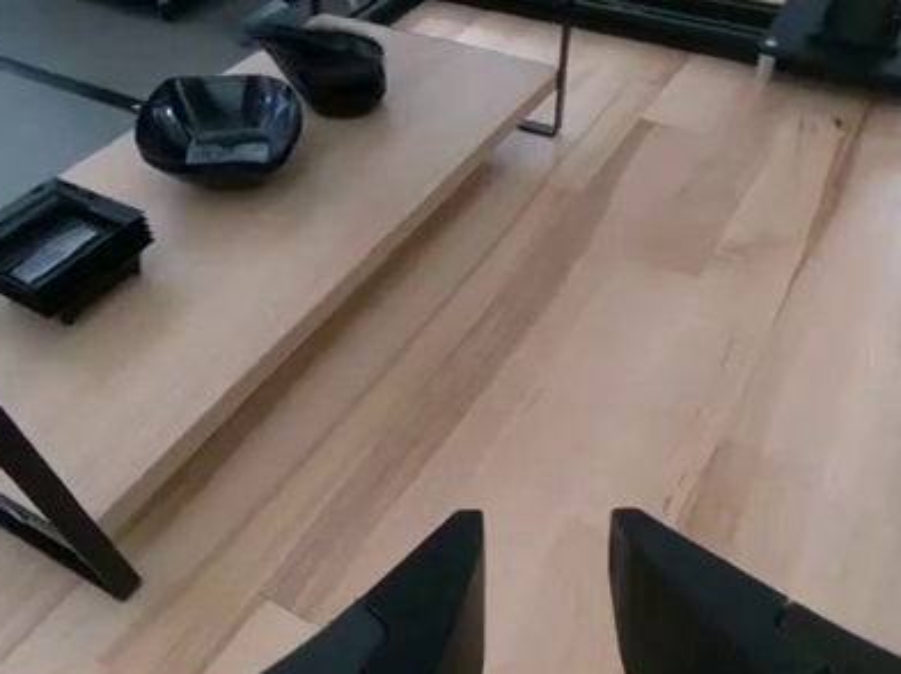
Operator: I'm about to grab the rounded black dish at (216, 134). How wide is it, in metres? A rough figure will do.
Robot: 0.08 m, roughly.
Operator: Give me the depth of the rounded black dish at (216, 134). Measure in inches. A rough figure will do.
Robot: Roughly 15 in.
